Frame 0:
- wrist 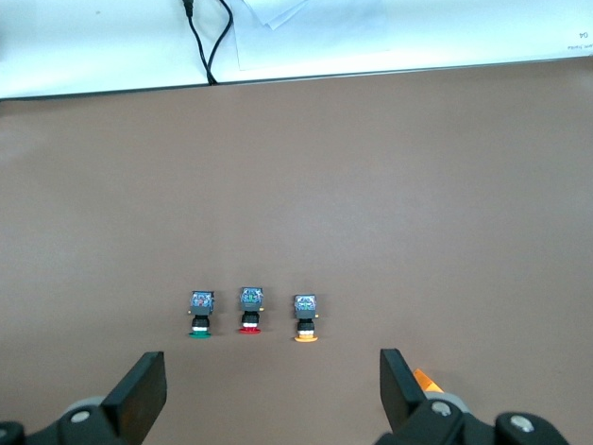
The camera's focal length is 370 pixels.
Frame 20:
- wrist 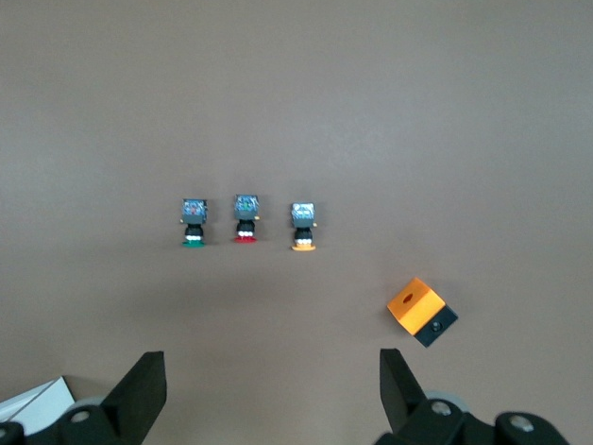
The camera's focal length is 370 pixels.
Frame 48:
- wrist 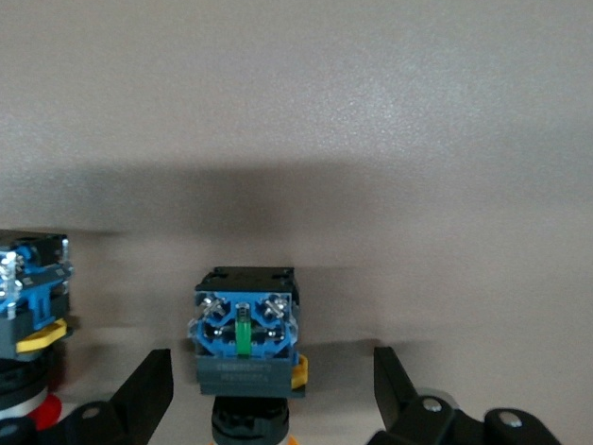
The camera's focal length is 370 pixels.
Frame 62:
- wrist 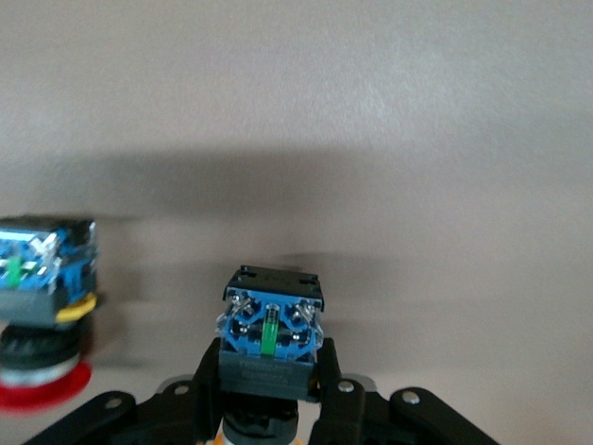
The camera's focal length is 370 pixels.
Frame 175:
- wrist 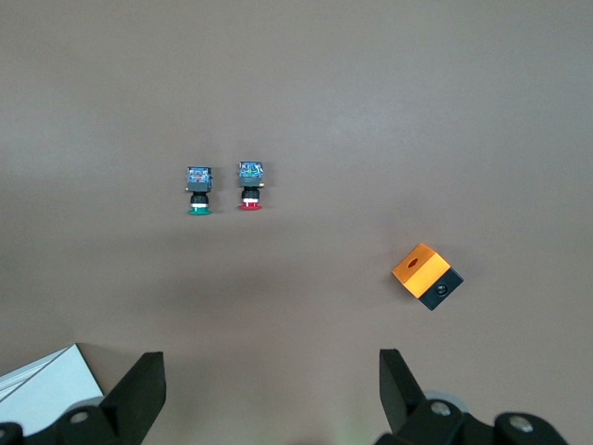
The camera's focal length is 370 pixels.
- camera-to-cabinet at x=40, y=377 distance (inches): 23
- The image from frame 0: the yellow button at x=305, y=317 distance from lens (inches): 25
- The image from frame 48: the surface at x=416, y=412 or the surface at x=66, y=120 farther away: surface at x=66, y=120
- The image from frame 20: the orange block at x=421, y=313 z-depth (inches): 22
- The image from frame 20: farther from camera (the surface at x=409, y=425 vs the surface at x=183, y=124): surface at x=183, y=124
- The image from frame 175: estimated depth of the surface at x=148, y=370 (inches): 6
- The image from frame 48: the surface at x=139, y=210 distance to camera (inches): 6
